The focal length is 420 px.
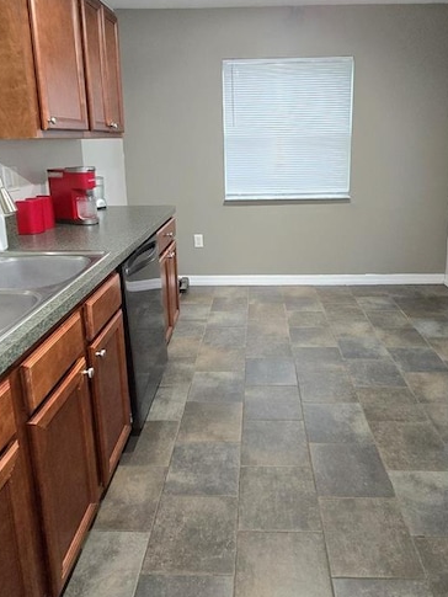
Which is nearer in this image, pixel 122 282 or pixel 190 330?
pixel 122 282

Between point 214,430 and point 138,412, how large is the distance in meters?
0.39

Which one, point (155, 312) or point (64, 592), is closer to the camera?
point (64, 592)

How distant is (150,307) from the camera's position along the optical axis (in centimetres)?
224

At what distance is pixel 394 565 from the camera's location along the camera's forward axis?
1546 mm

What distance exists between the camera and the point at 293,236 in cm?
389

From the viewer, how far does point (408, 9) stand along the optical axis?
309 cm

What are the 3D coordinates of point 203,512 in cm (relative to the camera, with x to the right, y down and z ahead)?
(-7, 79, 177)

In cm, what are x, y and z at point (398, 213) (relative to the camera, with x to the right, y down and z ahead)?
(164, -83, 376)

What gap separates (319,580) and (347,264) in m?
2.89

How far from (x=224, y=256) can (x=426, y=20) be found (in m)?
2.73

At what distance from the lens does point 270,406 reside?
237 centimetres

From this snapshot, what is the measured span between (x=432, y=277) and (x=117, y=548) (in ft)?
11.4

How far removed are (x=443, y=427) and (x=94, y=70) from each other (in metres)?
2.68

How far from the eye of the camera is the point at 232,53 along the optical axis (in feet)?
10.8

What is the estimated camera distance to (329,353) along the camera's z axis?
2826 millimetres

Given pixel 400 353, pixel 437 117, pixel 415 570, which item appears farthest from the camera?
pixel 437 117

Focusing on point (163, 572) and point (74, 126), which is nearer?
point (163, 572)

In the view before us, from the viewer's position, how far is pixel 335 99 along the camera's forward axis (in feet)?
11.2

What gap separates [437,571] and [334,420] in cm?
78

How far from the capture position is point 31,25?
5.16 ft

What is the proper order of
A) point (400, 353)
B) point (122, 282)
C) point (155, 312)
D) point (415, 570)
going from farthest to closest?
point (400, 353) → point (155, 312) → point (122, 282) → point (415, 570)

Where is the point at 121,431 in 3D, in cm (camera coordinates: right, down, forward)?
(-44, 54, 195)
